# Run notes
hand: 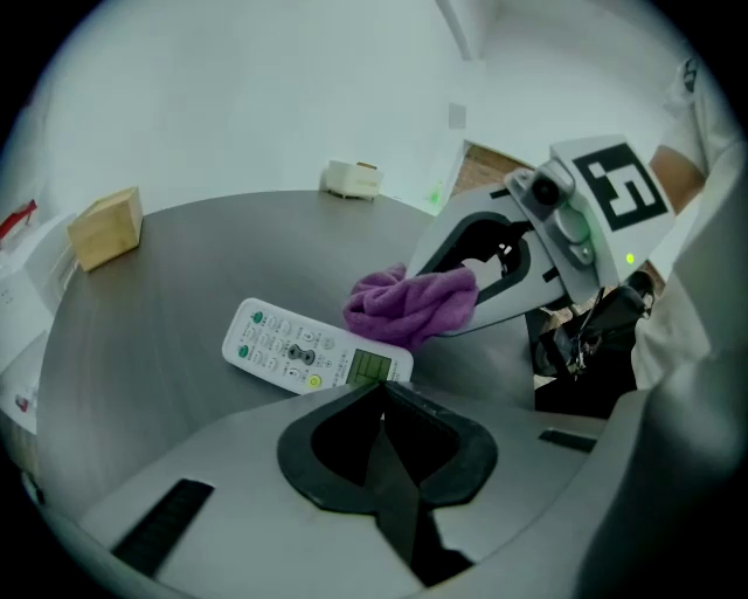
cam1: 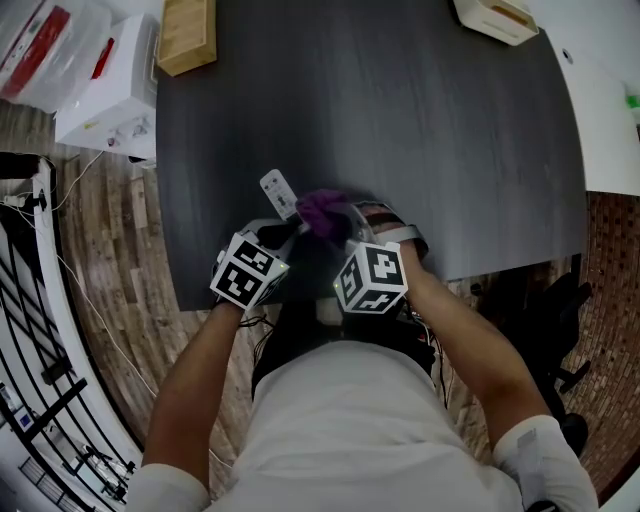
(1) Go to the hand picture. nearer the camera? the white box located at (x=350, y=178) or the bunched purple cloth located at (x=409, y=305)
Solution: That would be the bunched purple cloth.
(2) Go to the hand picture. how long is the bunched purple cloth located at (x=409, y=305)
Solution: Probably 3.3 inches.
